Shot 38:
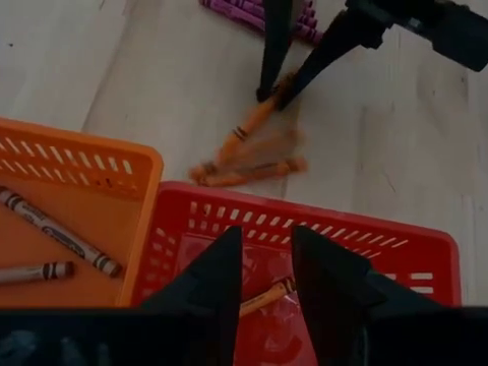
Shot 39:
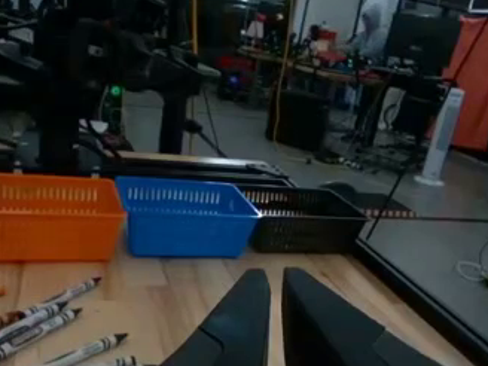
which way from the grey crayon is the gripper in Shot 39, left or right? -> right
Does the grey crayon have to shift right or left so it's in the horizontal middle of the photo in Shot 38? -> right
